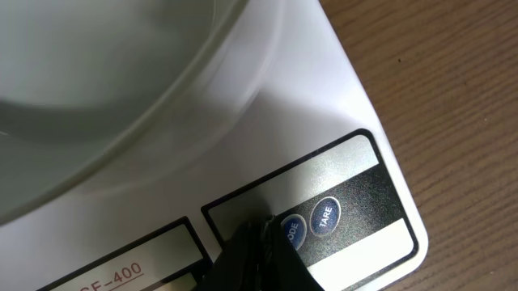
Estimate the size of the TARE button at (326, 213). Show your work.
True size ≈ 1.5 cm
Edges: (316, 234), (334, 198)
Size in pixels = √((334 - 316)² + (234 - 198)²) = 40 px
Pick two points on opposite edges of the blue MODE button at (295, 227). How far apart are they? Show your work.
True size ≈ 1.1 cm
Edges: (287, 216), (304, 240)
Size in pixels = √((304 - 287)² + (240 - 216)²) = 29 px
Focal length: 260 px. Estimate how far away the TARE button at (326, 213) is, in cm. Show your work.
Distance = focal length × true size / size in pixels = 260 × 1.5 / 40 = 9.8 cm
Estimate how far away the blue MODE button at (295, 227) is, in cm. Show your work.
Distance = focal length × true size / size in pixels = 260 × 1.1 / 29 = 9.9 cm
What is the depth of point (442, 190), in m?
0.12
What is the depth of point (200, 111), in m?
0.09
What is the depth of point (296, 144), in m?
0.10
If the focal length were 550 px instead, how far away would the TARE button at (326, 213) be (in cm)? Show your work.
Distance = focal length × true size / size in pixels = 550 × 1.5 / 40 = 20.6 cm
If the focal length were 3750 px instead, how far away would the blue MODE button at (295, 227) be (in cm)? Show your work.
Distance = focal length × true size / size in pixels = 3750 × 1.1 / 29 = 142.2 cm
